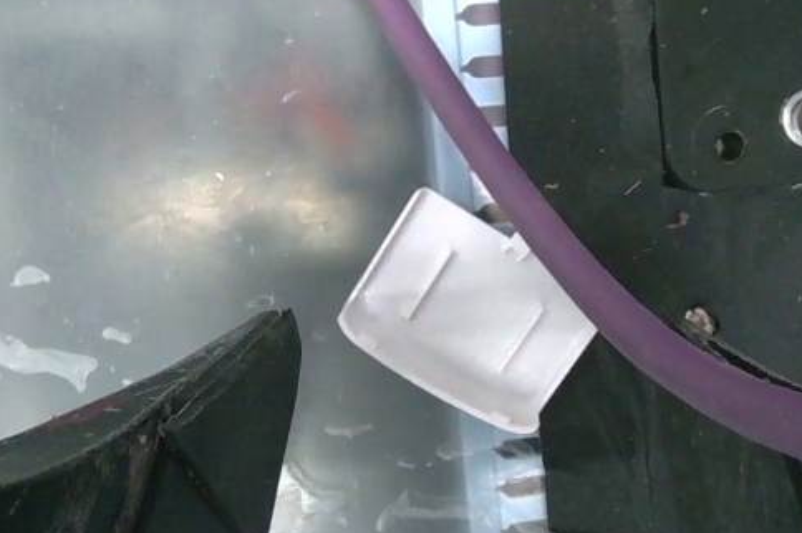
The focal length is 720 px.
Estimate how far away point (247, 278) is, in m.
0.153
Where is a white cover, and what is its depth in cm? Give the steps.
Pixel: (464, 325)
Opposite edges: (377, 254), (567, 372)
Size in pixels = sqrt((567 - 377)**2 + (372 - 254)**2) = 224 px
Physical size ~ 4.9 cm
Distance from the camera = focal length * physical size / size in pixels = 720 * 4.9 / 224 = 15.8 cm
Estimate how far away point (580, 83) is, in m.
0.158
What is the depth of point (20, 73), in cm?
14.4
